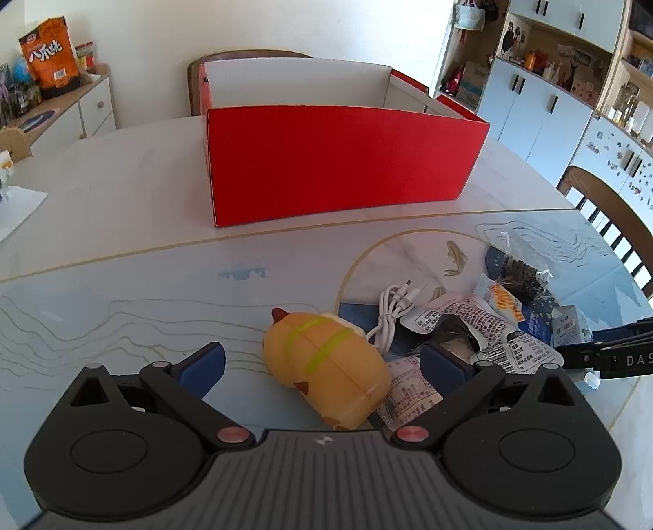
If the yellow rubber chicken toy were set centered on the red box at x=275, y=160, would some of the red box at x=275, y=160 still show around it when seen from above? Yes
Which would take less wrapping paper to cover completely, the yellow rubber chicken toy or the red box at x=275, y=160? The yellow rubber chicken toy
